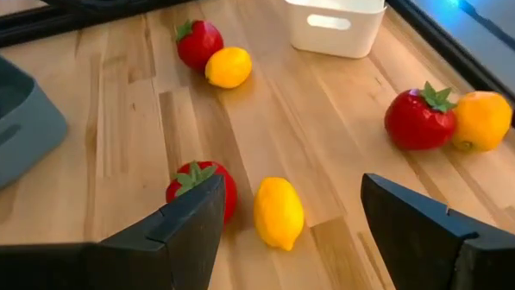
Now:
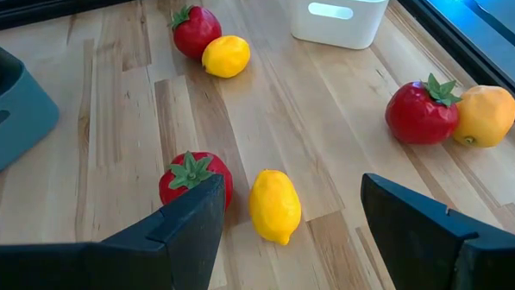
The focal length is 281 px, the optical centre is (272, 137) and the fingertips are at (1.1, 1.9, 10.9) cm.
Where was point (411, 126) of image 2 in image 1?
[410, 132]
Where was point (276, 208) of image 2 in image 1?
[279, 214]
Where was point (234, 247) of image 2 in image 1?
[239, 254]
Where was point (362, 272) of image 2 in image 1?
[365, 278]
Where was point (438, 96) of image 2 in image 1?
[435, 103]
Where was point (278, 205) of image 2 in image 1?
[281, 211]
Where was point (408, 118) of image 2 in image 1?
[406, 125]
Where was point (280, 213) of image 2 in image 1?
[283, 219]
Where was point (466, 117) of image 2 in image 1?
[462, 123]
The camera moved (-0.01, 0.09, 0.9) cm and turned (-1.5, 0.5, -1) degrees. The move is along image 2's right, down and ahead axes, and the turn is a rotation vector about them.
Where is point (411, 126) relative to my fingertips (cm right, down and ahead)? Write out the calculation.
Same point in image 1: (410, 132)
Lens distortion: small
With the camera's turn undone = (410, 132) rotated by (1.5, -0.5, 1) degrees = (407, 127)
Disparity in x = 407 - 411 = -4 px, too small to triangulate
Depth ~ 28.1 cm
Right of the camera = (x - centre x) * depth / focal length = (411 - 272) * 28.1 / 281 = 13.9 cm
Down from the camera = (y - centre y) * depth / focal length = (126 - 137) * 28.1 / 281 = -1.1 cm
Offset = (right, down, depth) - fingertips = (13.9, -1.1, 28.1) - (1.1, 1.9, 10.9) = (12.8, -3.0, 17.2) cm
Would the fingertips close on that exact spot? no
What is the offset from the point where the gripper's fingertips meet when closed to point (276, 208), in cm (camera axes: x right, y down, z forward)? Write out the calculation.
Same point in image 1: (279, 214)
Lens distortion: small
With the camera's turn undone = (279, 214) rotated by (1.5, -0.5, 1) degrees = (275, 206)
Disparity in y = 206 - 208 = -2 px, too small to triangulate
Depth ~ 24.4 cm
Right of the camera = (x - centre x) * depth / focal length = (276 - 272) * 24.4 / 281 = 0.3 cm
Down from the camera = (y - centre y) * depth / focal length = (208 - 137) * 24.4 / 281 = 6.2 cm
Offset = (right, down, depth) - fingertips = (0.3, 6.2, 24.4) - (1.1, 1.9, 10.9) = (-0.8, 4.3, 13.5) cm
Would the fingertips close on that exact spot? no
